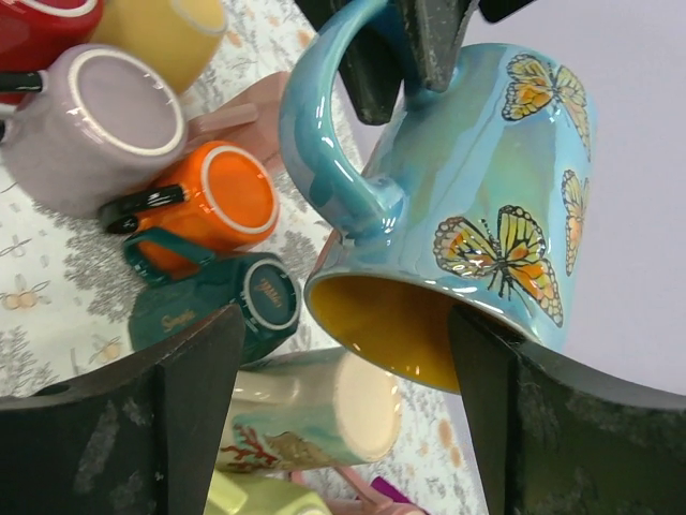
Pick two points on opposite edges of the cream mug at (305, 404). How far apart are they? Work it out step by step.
Physical size ~ 7.4 cm
Opposite edges: (301, 353), (312, 467)
Size in the image = sqrt((312 - 301)**2 + (467 - 353)**2) = 115 px
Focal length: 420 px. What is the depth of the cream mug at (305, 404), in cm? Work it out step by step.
Distance from the camera = focal length * physical size / size in the image = 420 * 7.4 / 115 = 27.0 cm
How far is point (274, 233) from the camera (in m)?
0.45
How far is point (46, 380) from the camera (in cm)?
25.5
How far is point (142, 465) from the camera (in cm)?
7.9
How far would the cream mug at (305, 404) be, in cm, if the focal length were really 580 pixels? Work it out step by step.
Distance from the camera = focal length * physical size / size in the image = 580 * 7.4 / 115 = 37.3 cm
